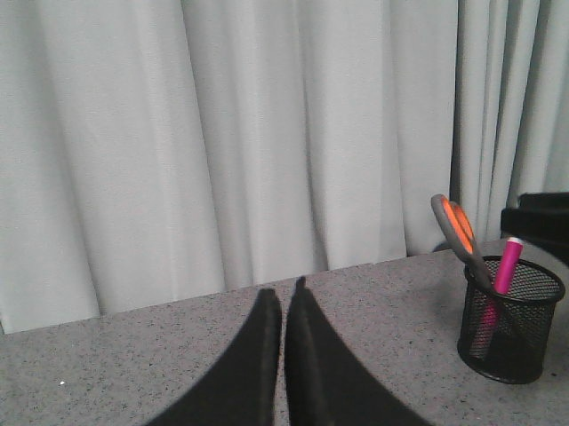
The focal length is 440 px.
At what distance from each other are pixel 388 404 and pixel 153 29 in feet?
1.490

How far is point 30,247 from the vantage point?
494 mm

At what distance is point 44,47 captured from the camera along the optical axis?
47.0cm

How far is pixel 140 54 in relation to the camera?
0.457m

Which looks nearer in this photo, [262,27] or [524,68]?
[262,27]

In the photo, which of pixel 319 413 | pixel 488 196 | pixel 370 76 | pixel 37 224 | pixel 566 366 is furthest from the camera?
pixel 488 196

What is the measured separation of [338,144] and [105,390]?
1.274 feet

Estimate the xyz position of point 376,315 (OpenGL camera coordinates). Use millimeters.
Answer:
(112, -147, -537)

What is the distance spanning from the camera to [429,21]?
60.0cm

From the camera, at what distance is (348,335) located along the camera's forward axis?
50.4 centimetres

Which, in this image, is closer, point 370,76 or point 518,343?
point 518,343

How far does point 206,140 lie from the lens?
547 millimetres

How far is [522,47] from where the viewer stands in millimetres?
655

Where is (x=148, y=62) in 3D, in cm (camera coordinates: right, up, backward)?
(-13.9, 13.6, -45.1)

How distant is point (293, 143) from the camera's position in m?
0.574

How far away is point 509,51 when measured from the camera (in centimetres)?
65.7

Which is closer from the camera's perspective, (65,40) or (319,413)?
(319,413)

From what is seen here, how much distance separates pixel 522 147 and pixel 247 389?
774 mm

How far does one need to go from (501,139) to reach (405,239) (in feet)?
0.716

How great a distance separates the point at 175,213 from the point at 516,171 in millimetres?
566

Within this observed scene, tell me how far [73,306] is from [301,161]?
0.336 metres

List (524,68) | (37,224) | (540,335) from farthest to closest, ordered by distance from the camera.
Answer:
1. (524,68)
2. (37,224)
3. (540,335)

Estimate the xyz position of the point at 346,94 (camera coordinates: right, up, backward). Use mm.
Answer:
(78, 129, -558)
